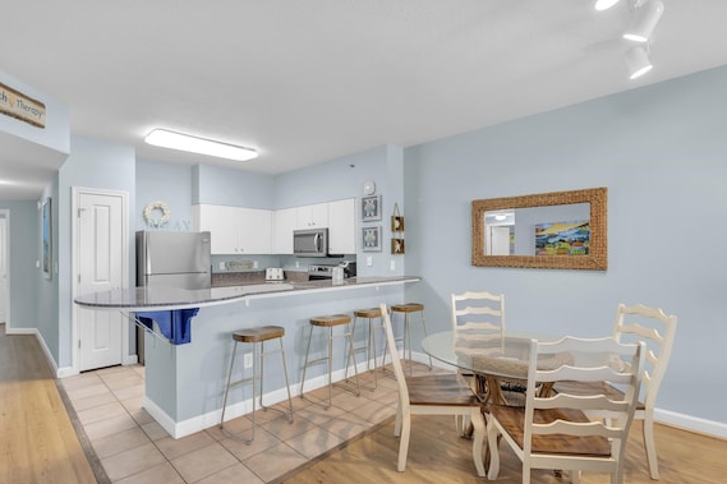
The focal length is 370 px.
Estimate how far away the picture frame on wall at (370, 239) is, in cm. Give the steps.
Edges: (371, 226), (371, 252)
True size ~ 31.8 cm
Size in pixels = 252 - 226 = 26 px
Distance from the camera = focal length * true size / size in pixels = 370 * 31.8 / 26 = 452.5 cm
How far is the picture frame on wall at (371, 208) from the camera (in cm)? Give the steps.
Edges: (371, 195), (371, 221)
True size ~ 31.9 cm
Size in pixels = 221 - 195 = 26 px
Distance from the camera = focal length * true size / size in pixels = 370 * 31.9 / 26 = 454.0 cm
